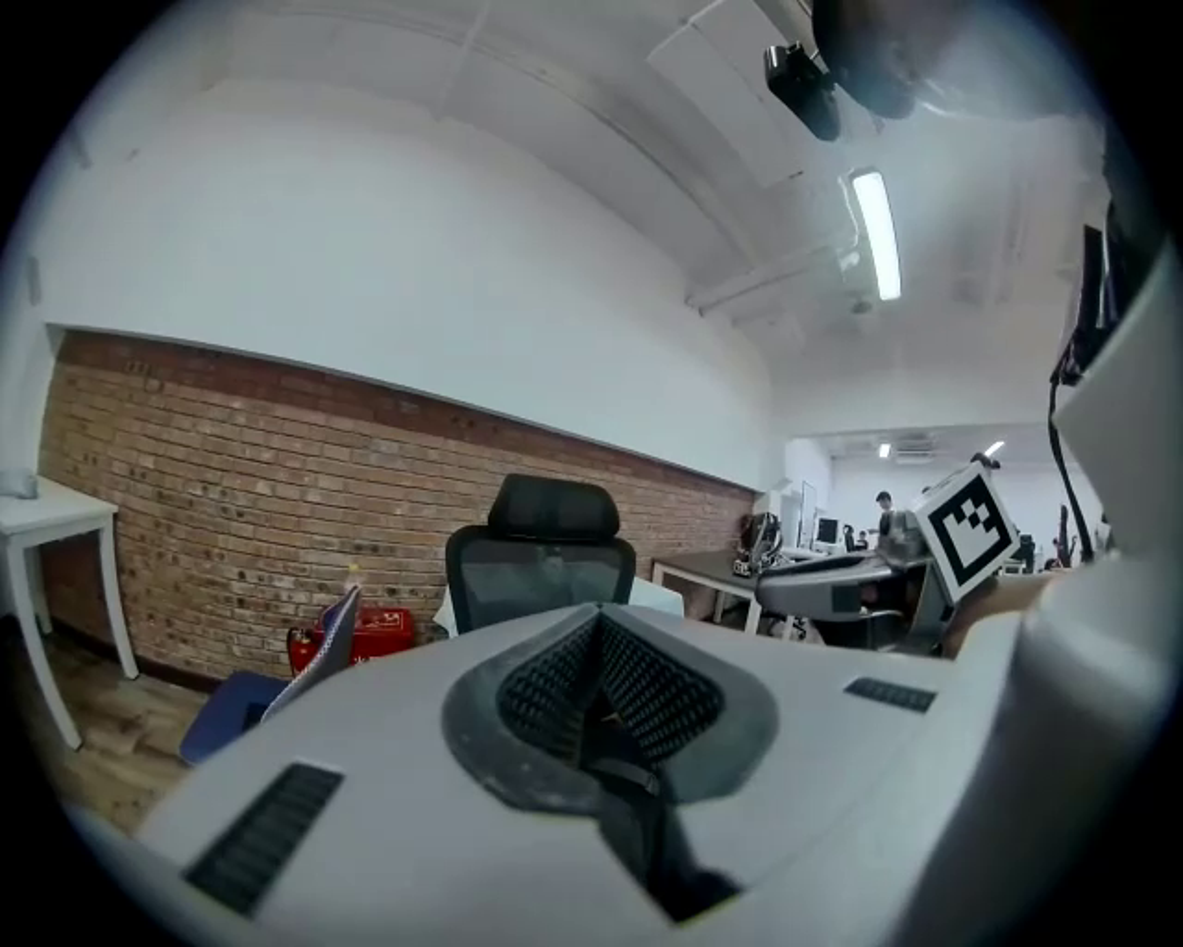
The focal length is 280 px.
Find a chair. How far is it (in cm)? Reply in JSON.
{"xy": [540, 553], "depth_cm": 68.9}
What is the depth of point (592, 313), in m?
1.379
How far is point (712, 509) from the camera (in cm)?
234.0
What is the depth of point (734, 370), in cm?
237.5
